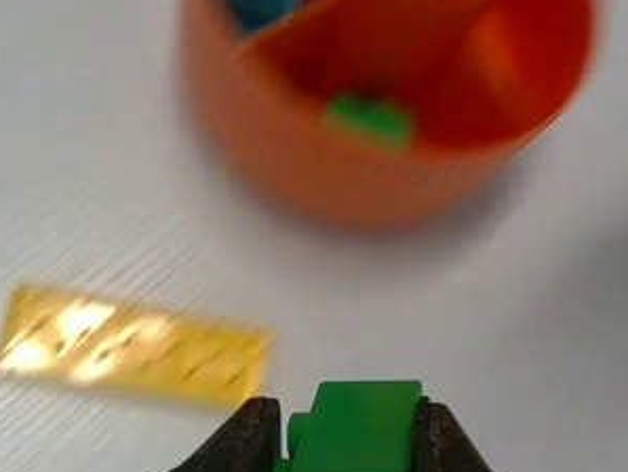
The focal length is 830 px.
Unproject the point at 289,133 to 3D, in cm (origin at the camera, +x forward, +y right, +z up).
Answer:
(28.0, -0.8, 3.3)

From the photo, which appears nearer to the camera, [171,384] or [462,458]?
[462,458]

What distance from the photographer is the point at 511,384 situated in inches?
13.91

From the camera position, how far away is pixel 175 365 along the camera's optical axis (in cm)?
31.5

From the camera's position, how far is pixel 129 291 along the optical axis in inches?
12.91

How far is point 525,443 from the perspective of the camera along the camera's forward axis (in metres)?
0.35

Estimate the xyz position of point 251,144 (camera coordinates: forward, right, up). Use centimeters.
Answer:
(30.3, -2.2, 3.2)

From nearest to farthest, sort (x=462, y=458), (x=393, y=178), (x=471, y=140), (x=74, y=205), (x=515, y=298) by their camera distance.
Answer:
1. (x=462, y=458)
2. (x=393, y=178)
3. (x=471, y=140)
4. (x=74, y=205)
5. (x=515, y=298)

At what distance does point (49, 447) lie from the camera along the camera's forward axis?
0.30m

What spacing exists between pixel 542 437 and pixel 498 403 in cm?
2.5

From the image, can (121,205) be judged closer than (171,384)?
No

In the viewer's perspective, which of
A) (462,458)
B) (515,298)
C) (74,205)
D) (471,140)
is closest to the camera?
(462,458)

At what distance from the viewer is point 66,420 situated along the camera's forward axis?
0.31 m

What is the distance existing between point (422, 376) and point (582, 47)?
14.5 centimetres

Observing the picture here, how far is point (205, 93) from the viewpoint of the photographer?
1.022 feet

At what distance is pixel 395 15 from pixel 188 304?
13.7cm

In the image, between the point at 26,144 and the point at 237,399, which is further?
the point at 26,144

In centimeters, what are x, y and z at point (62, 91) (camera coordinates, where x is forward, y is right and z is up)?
(34.7, -10.0, 5.7)

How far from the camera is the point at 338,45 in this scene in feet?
0.97

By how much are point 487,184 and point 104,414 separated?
0.20 meters

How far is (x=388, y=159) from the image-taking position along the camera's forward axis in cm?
27.1

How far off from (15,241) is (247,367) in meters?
0.10

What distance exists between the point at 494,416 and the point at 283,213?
0.409 feet
